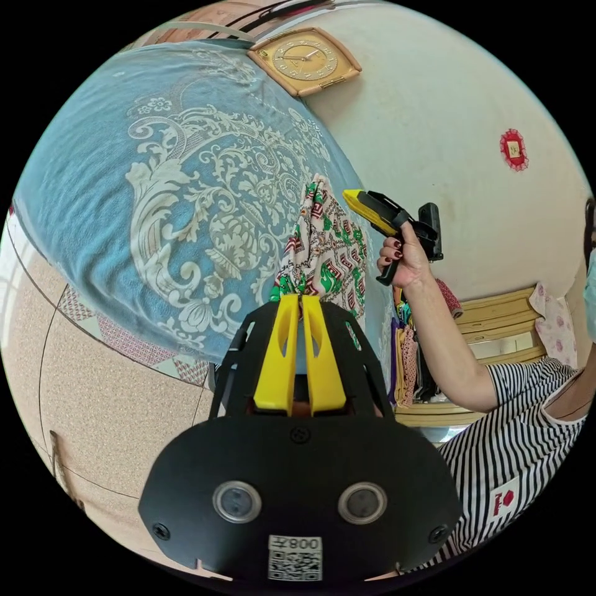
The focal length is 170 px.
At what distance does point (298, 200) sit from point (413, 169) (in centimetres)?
90.6

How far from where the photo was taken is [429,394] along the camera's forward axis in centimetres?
91.1

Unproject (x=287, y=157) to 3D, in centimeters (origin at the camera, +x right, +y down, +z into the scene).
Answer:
(-2.5, -32.1, 30.7)

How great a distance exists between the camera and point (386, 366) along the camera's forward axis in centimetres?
61.5

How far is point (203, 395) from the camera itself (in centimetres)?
60.9

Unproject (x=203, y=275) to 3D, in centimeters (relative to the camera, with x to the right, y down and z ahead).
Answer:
(-8.7, -2.6, 14.5)

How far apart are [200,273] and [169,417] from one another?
70.5 cm

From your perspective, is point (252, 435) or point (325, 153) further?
point (325, 153)

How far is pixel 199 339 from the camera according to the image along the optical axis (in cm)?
16.6

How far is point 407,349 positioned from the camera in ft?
2.43

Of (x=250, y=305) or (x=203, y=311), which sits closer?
(x=203, y=311)

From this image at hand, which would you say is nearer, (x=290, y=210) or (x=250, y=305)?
(x=250, y=305)

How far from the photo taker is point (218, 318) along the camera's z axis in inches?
6.20

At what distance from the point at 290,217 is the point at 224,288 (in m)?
0.18

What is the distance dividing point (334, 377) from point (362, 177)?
1.10m

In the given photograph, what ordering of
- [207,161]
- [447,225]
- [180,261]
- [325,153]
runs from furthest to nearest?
[447,225]
[325,153]
[207,161]
[180,261]

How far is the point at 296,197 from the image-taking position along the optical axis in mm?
304

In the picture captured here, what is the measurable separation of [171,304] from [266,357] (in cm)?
11.2

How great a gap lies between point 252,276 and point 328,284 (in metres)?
0.13

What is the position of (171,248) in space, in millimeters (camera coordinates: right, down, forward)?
(-109, -47, 121)

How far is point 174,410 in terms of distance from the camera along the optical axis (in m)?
0.50

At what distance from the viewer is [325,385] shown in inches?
2.65

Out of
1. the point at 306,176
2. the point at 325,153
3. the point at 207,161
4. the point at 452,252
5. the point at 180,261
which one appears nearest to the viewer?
the point at 180,261
